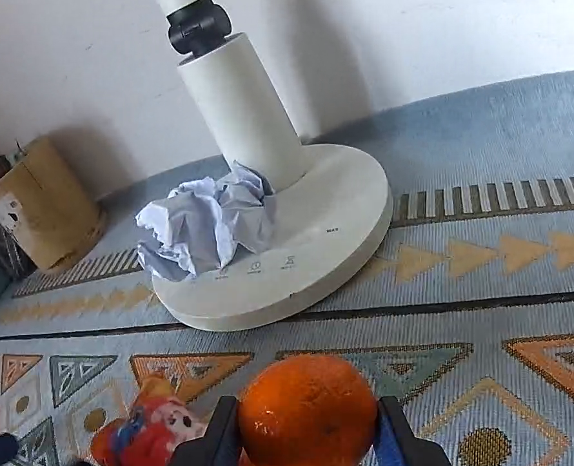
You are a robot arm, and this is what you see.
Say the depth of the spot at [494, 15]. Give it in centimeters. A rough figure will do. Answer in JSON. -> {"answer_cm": 21}
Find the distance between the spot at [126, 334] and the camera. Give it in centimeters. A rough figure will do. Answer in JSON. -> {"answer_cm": 23}
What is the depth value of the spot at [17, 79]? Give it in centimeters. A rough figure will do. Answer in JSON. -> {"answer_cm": 32}
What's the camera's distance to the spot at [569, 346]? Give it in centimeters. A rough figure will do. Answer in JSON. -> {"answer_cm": 12}
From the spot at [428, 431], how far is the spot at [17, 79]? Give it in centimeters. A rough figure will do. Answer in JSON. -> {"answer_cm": 45}
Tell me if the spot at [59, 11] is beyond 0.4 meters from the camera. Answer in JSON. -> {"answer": false}
